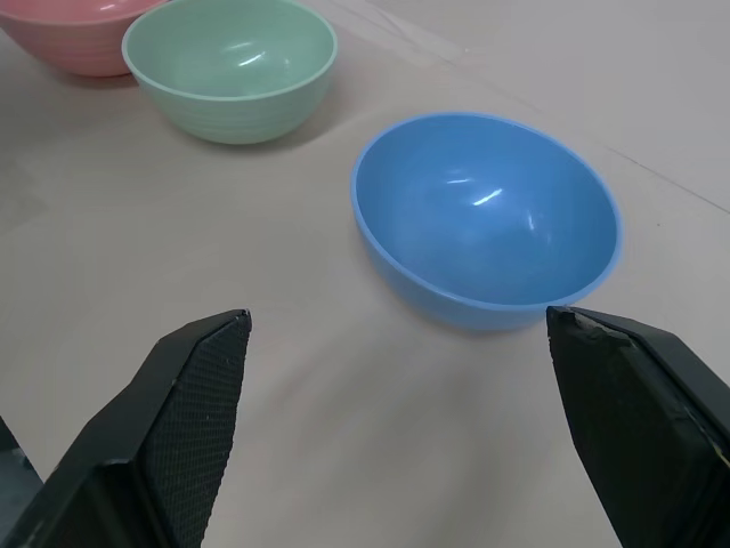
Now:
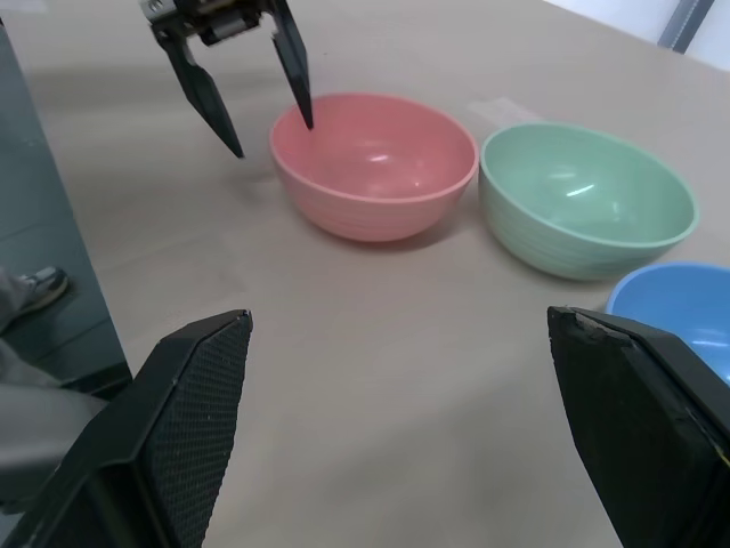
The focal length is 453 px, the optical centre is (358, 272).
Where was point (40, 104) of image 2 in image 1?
out of view
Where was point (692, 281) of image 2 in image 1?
[461, 130]
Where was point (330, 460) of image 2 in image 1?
[151, 336]
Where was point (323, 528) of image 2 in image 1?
hidden
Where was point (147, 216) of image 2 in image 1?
out of view
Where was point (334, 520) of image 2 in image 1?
hidden
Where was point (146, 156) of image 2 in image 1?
out of view
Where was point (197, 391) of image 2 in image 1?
on the gripper
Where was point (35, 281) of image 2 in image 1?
out of view
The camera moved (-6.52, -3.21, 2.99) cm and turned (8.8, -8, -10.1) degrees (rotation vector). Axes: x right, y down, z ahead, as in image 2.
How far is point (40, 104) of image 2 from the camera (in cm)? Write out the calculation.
Match in image 1: out of view, so can't triangulate
Depth ≈ 38.5 cm
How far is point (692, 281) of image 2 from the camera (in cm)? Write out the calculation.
Match in image 1: (461, 130)
Lens distortion: small
Corrected for the turn = (461, 130) rotated by (-8.8, 8, 10.1) degrees = (543, 224)
Disparity in x = 543 − 692 = -149 px
Pixels from centre = 543 − 358 = 185 px
Depth = (focal length × move right − pixels from centre × move ahead) ÷ disparity = (453 × (-6.52) − 185 × 2.99) ÷ (-149) = (-2953.56 − 553.15) ÷ (-149) = -3506.71 ÷ (-149) = 23.5 cm
